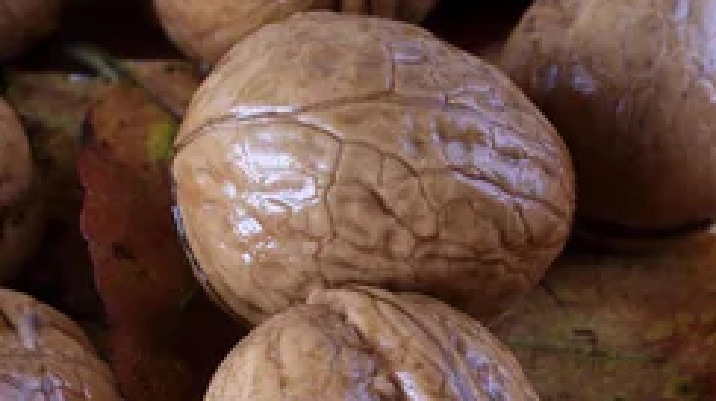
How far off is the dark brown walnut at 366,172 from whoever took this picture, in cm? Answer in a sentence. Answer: The depth is 26.9 cm.
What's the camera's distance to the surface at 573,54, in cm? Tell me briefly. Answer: About 29.3 cm.
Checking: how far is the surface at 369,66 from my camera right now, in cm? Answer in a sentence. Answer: Its depth is about 27.2 cm.
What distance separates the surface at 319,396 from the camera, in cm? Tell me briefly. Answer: 24.9 cm, roughly.
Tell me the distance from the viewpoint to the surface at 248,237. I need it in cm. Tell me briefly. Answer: Roughly 27.3 cm from the viewpoint.
